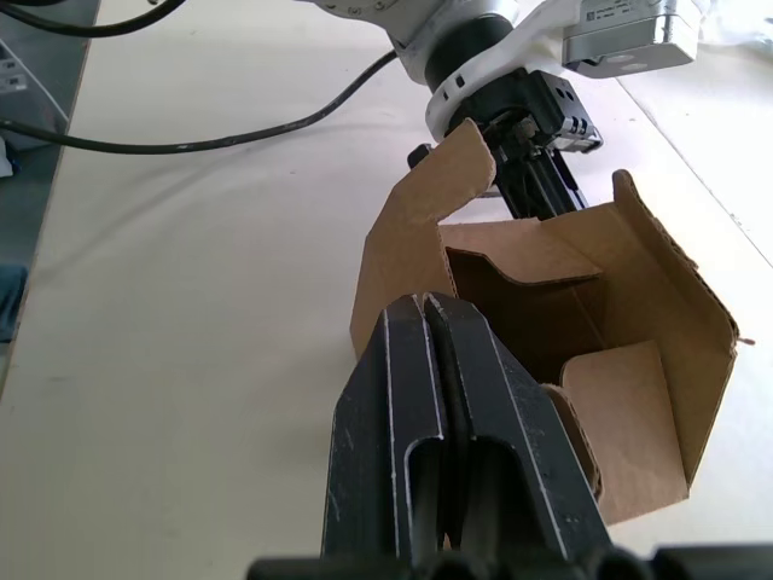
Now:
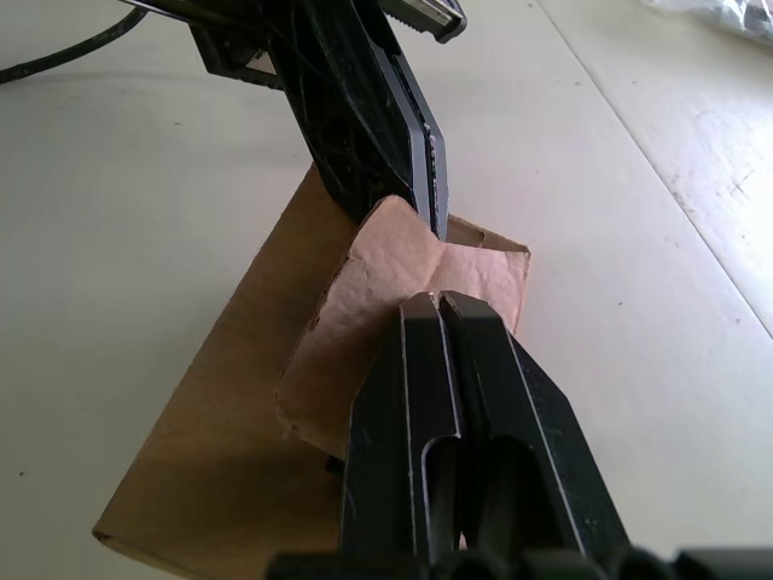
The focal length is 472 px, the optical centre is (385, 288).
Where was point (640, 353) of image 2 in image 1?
hidden
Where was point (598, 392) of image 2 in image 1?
hidden
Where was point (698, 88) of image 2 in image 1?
[753, 116]
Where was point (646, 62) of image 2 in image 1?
[699, 95]
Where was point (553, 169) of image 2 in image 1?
hidden
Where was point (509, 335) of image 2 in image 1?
on the gripper
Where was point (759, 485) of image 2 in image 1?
out of view
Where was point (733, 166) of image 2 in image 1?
out of view
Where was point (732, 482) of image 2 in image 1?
out of view
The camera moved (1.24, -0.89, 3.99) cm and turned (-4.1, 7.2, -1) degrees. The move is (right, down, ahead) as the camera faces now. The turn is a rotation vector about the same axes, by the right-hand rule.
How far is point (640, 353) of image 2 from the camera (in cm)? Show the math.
Match in image 1: hidden, so can't triangulate
Depth ≈ 19.2 cm
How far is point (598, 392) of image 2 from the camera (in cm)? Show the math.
Match in image 1: hidden, so can't triangulate
Depth ≈ 17.9 cm
